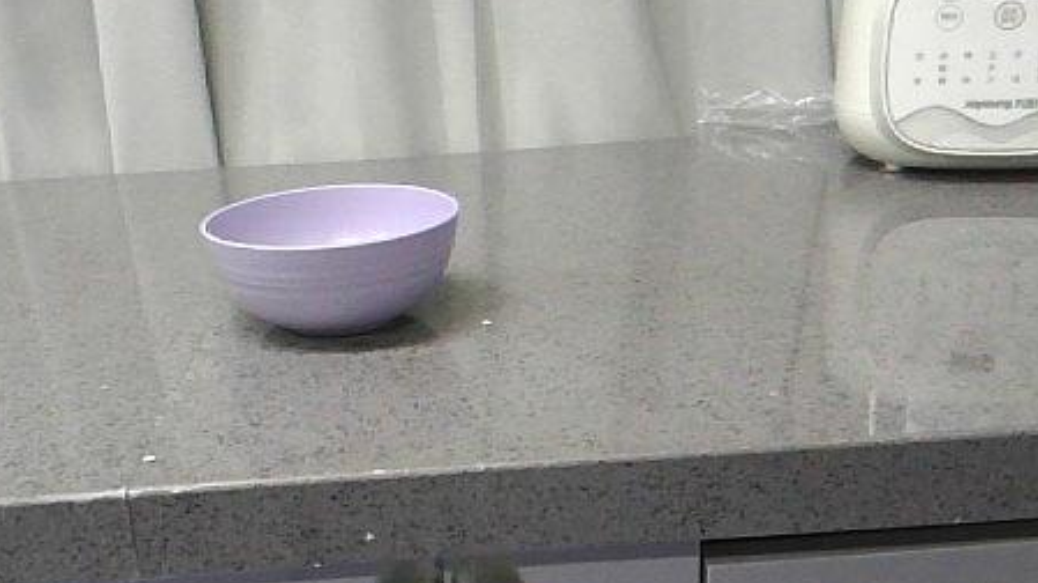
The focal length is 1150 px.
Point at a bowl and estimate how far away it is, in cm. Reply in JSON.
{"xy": [340, 257], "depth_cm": 54.0}
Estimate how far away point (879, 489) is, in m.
0.46
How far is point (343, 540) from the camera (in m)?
0.46
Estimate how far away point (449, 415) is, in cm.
49.4
